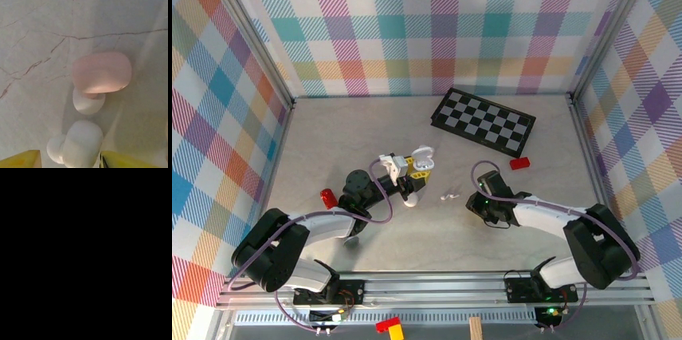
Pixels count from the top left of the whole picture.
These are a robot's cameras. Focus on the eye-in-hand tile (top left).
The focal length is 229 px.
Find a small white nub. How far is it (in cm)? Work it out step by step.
Position in the image: (55, 148)
Opposite edges: (54, 162), (56, 136)
Size in pixels = sqrt((56 - 54)^2 + (162 - 136)^2) = 26 px
Actual size ≈ 1.1 cm
Distance from the camera = focal length * actual size / size in pixels = 229 * 1.1 / 26 = 9.7 cm
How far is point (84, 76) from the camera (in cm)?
8.3
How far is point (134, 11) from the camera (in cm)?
7.9
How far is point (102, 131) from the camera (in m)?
0.095
